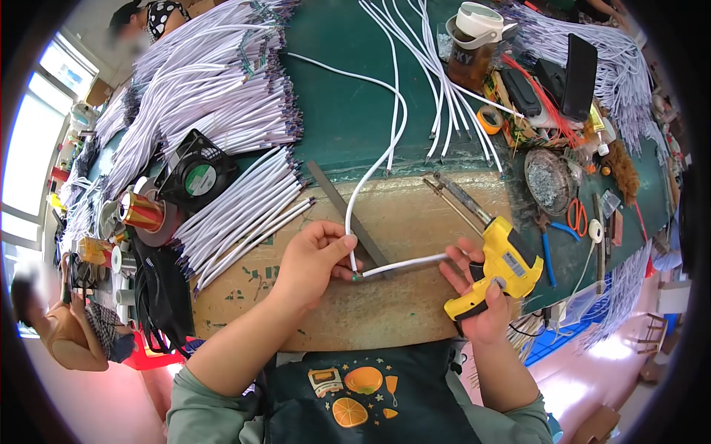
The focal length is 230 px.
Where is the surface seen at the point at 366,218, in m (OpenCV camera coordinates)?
(0.025, -0.006, 0.342)

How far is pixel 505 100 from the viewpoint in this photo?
30.4cm

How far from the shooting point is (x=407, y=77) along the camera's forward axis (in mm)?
389

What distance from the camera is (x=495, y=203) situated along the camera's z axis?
1.072 ft

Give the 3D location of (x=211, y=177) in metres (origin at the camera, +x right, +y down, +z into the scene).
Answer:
(-0.237, -0.077, 0.335)

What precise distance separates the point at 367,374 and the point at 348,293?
12.3cm

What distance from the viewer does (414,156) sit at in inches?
14.09

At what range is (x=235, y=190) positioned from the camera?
0.35 meters

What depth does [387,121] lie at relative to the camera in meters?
0.37

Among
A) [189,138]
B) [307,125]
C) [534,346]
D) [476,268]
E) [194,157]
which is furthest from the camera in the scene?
[534,346]

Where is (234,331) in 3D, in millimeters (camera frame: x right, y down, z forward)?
(-145, 136, 235)

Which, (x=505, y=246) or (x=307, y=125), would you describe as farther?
(x=307, y=125)

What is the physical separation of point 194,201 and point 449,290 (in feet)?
1.48

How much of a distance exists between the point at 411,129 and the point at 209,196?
0.38 meters

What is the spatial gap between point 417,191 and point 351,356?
0.879 ft

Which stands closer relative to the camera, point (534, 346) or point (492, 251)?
point (492, 251)

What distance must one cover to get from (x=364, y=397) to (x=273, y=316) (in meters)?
0.15

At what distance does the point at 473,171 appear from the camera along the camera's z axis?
13.44 inches

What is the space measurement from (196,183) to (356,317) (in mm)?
335

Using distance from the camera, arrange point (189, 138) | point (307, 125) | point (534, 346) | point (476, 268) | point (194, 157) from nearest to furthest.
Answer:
point (476, 268) < point (189, 138) < point (194, 157) < point (307, 125) < point (534, 346)

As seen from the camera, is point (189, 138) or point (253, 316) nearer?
point (253, 316)

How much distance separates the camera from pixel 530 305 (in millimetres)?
293

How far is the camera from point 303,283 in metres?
0.25
